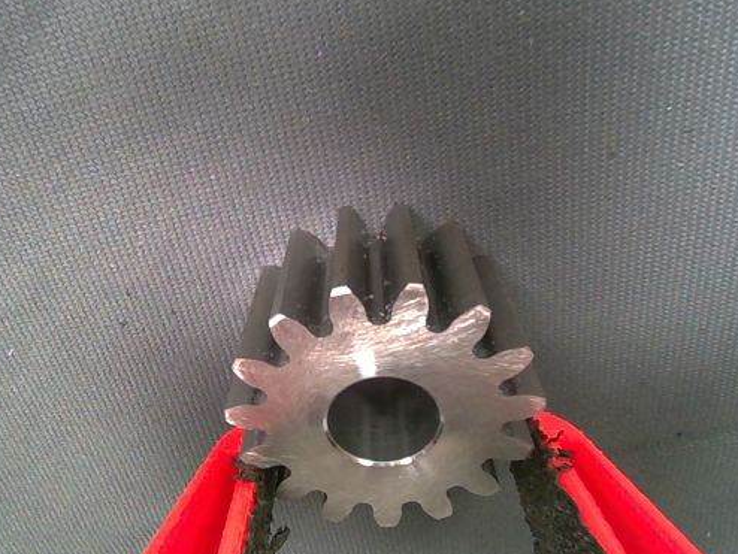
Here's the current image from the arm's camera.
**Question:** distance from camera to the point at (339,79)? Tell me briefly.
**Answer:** Along the camera's viewing axis, the point at (339,79) is 78 mm out.

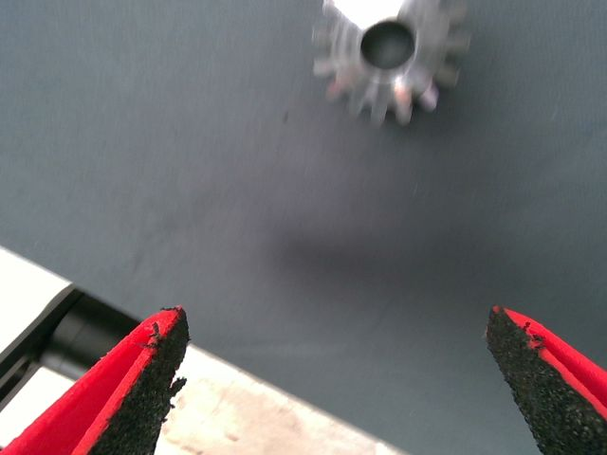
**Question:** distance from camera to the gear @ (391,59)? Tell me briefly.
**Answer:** Along the camera's viewing axis, the gear @ (391,59) is 116 mm out.

